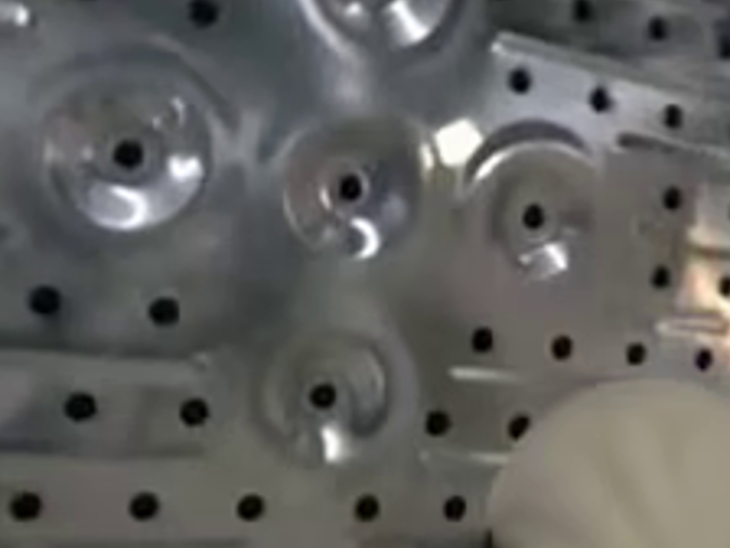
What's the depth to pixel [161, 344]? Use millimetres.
264 millimetres
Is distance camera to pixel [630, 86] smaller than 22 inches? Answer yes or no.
yes
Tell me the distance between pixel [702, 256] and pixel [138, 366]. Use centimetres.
15.6 centimetres
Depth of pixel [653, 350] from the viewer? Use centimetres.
30.3 centimetres
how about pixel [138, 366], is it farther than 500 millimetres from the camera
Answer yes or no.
no
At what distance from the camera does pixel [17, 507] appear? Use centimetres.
26.2 centimetres
